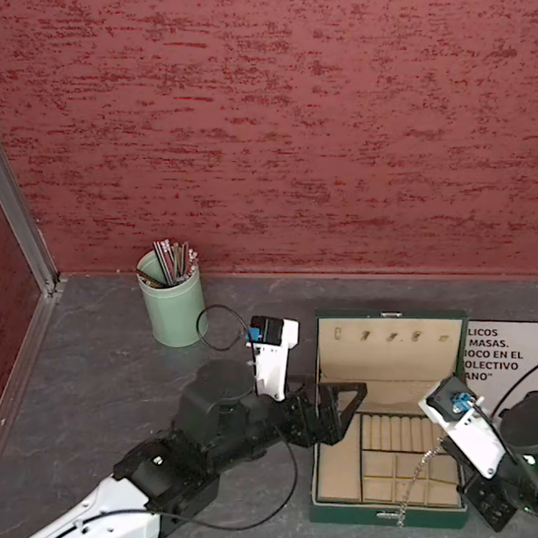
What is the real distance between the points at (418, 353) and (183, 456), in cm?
45.8
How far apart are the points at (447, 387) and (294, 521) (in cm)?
47.2
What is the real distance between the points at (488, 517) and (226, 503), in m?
0.489
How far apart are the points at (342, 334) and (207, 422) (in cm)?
41.5
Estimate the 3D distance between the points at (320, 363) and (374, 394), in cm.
10.6
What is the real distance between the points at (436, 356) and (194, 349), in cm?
45.3
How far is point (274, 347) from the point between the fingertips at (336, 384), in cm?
11.8
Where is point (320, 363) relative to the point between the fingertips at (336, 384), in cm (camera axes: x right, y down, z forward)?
-1.7, -1.7, 19.4
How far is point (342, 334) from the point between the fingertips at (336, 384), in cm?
19.8
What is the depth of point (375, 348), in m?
0.930
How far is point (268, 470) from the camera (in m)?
0.962
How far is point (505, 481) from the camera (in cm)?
55.8
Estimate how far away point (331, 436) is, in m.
0.650
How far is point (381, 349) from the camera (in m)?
0.931
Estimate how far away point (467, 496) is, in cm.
53.3
